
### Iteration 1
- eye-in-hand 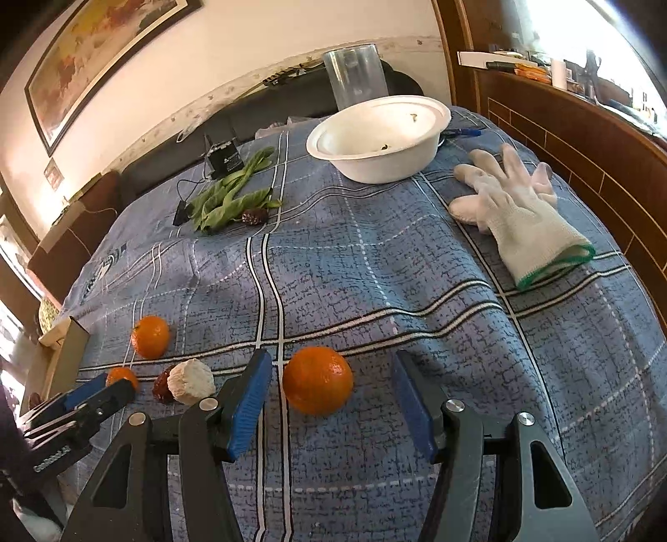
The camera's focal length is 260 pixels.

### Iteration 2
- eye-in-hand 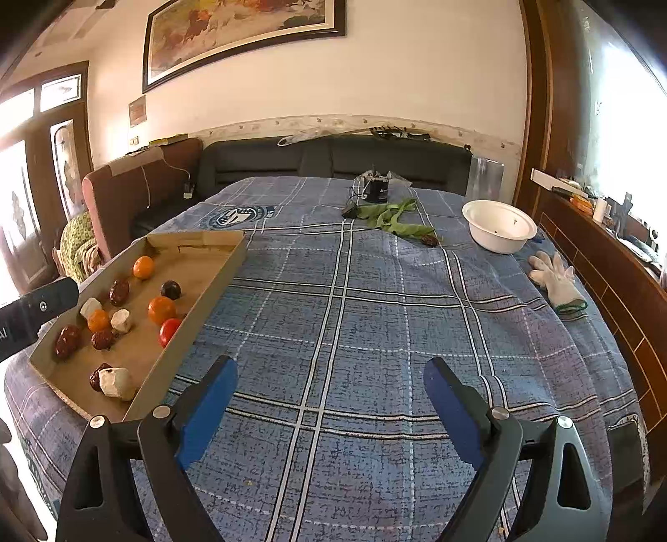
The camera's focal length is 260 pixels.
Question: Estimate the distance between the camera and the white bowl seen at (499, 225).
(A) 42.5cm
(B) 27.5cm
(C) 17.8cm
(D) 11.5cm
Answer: A

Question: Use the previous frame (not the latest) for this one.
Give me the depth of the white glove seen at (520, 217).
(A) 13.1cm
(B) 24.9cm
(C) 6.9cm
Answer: A

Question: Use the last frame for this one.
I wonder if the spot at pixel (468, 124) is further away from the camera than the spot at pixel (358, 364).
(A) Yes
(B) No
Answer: A

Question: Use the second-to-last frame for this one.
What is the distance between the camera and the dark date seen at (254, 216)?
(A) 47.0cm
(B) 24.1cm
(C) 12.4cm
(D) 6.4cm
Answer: B

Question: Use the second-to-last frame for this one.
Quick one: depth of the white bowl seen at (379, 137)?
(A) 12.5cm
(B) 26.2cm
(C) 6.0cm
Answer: B

